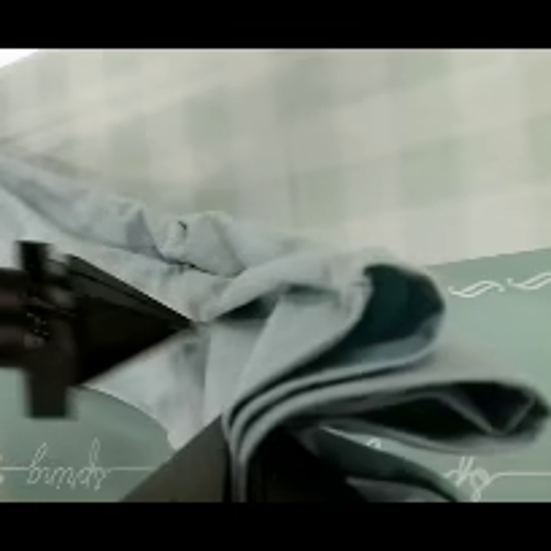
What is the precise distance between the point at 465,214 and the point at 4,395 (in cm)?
44.7

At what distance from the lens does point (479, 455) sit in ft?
1.308

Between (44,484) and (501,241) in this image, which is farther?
(44,484)

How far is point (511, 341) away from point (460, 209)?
9.0cm

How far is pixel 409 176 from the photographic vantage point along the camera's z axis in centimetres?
42.4

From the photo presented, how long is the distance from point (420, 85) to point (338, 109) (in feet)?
0.184

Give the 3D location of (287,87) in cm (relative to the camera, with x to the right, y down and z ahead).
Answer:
(0.9, -13.8, 46.4)

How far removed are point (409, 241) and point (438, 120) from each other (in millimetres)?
80

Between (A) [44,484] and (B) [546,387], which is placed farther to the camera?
(A) [44,484]

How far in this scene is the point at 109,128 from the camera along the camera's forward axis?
21.09 inches

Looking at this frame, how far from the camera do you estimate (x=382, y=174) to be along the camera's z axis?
0.432 meters

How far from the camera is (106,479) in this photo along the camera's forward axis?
0.522 metres

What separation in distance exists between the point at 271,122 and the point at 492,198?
0.548 ft

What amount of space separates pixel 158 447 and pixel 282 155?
0.836 ft

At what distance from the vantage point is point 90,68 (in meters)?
0.547

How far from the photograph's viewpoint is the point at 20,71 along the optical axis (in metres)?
0.586

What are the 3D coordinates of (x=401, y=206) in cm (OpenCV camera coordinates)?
(8.4, -4.6, 42.6)

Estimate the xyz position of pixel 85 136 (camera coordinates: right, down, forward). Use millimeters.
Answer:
(-169, -124, 548)

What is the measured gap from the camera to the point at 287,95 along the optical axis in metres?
0.463

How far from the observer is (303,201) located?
455 millimetres

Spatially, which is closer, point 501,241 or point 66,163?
point 501,241
